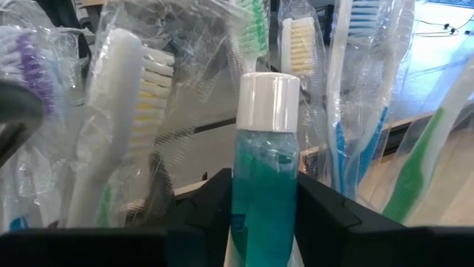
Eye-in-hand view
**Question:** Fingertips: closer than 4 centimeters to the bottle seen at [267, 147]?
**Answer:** Yes.

